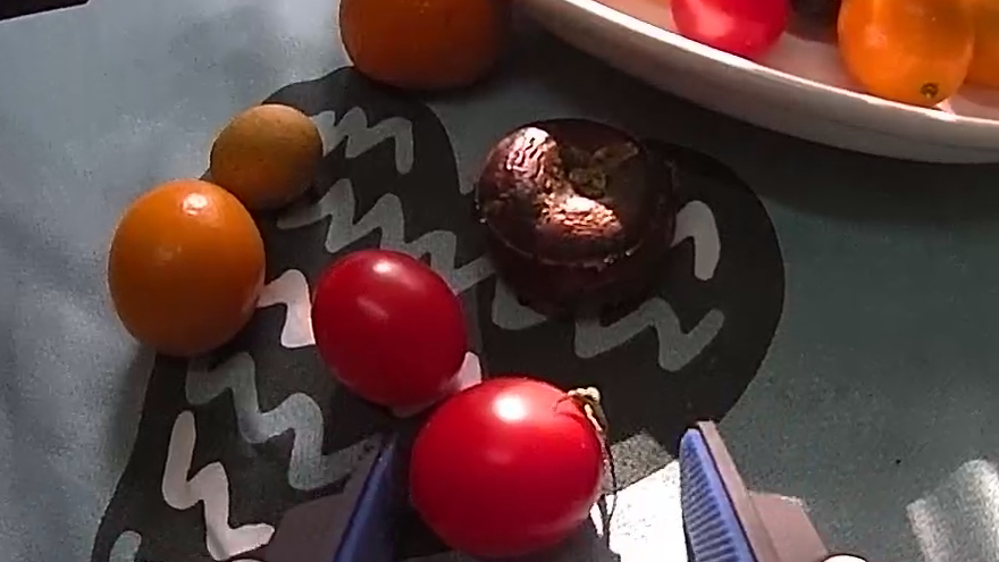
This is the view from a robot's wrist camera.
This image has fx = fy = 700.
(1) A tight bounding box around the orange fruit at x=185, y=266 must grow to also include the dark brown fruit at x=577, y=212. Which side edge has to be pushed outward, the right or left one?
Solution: Right.
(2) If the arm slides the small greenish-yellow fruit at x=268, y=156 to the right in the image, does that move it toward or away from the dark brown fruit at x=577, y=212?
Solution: Toward.
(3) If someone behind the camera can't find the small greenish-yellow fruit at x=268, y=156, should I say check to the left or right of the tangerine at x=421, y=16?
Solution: Left.
